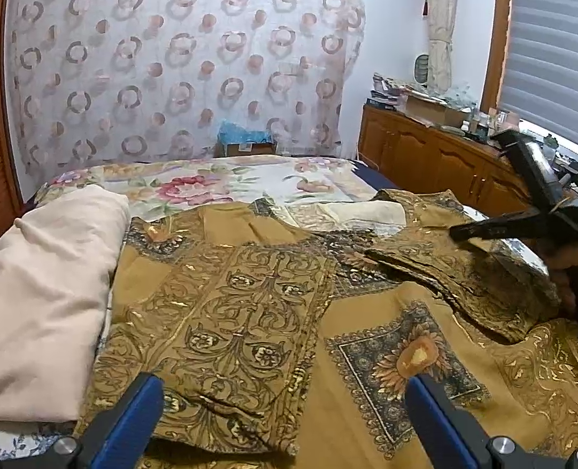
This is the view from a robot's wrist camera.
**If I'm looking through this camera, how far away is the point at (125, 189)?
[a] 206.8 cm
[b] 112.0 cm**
[b] 112.0 cm

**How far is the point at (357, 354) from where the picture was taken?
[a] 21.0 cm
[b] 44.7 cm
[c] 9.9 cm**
[a] 21.0 cm

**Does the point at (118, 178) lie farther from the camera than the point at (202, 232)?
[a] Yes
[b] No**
[a] Yes

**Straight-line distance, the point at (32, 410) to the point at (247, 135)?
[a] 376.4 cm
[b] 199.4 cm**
[b] 199.4 cm

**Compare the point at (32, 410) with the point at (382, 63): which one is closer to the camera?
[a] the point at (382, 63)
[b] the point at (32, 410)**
[b] the point at (32, 410)

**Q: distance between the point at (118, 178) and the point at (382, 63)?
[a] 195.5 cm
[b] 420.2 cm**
[a] 195.5 cm

